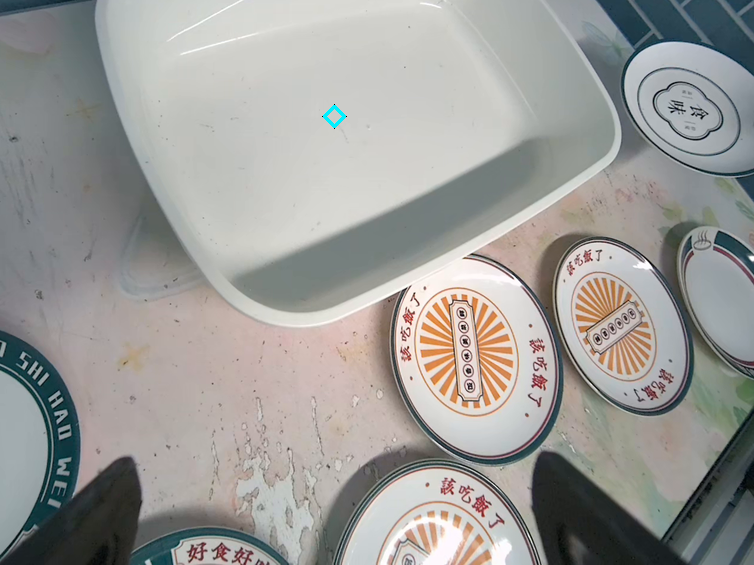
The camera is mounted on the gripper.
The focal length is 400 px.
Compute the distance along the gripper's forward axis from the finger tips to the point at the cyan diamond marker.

~38.1 cm.

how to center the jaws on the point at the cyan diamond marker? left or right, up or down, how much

Right: 0.6 cm; up: 0.6 cm.

